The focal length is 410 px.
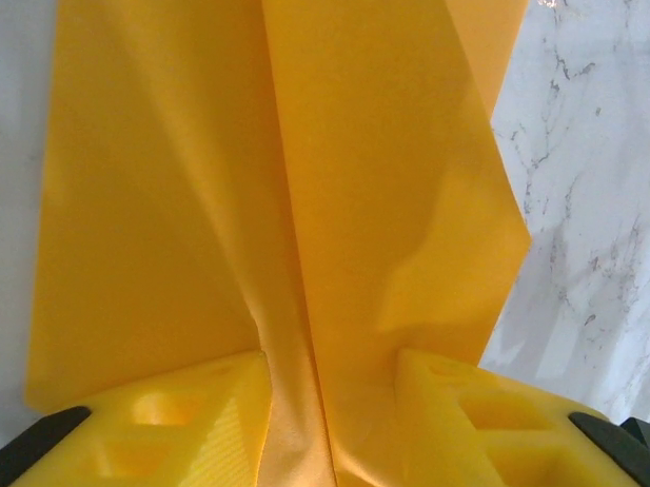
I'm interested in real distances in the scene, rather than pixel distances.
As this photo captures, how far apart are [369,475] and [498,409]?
62 mm

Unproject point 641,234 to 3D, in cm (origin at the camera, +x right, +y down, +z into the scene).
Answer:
(18.8, -0.5, 24.3)

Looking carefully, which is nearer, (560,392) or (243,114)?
(243,114)

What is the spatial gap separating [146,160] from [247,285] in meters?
0.031

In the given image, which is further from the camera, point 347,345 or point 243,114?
point 347,345

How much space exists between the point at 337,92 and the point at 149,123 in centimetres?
3.7

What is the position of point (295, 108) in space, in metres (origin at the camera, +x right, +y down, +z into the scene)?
(-0.006, -0.026, 0.079)

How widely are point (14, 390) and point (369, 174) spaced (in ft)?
0.242

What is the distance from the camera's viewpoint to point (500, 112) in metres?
0.118

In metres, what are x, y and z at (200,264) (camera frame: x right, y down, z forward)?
(-0.023, 0.004, 0.075)

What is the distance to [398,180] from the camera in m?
0.094

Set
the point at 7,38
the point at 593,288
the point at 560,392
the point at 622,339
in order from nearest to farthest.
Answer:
the point at 7,38 → the point at 593,288 → the point at 560,392 → the point at 622,339

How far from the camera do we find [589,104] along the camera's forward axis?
15.1 cm

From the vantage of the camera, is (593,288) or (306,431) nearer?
(306,431)

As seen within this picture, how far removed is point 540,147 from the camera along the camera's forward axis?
0.452 ft

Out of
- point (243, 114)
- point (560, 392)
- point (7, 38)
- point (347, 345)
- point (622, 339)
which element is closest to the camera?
point (7, 38)

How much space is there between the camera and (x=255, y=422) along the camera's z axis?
9.0 cm

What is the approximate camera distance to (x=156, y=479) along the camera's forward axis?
0.162 ft

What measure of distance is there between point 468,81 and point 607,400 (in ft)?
1.117

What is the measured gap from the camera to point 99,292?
0.065m

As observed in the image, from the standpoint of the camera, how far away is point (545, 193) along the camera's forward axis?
0.493 ft

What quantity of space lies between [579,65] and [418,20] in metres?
0.086

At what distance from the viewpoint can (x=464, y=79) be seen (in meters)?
0.094
